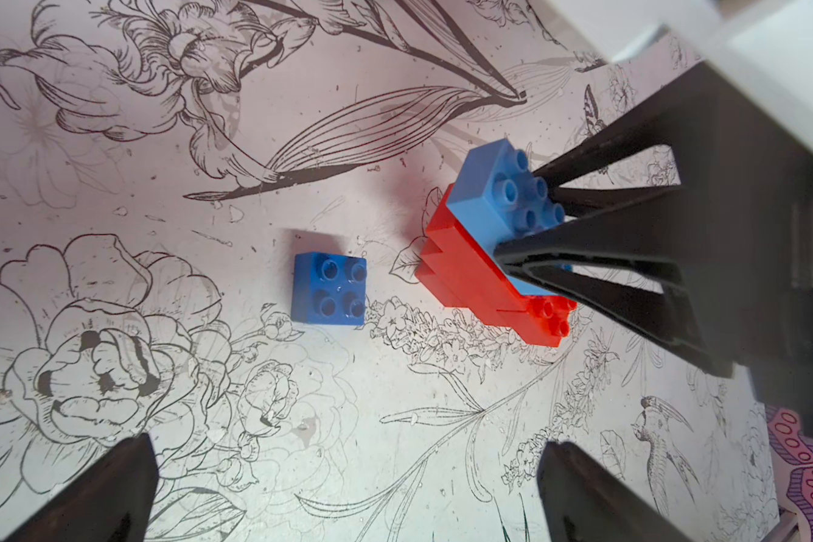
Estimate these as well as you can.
Q: Determine whether the small blue square at pixel (328, 288) is narrower than 0.8 inches.
A: No
Q: Not the pixel distance, the real one: how far is the small blue square at pixel (328, 288) from the heart at pixel (473, 278)? Tell me briefly.
A: Straight line: 3 inches.
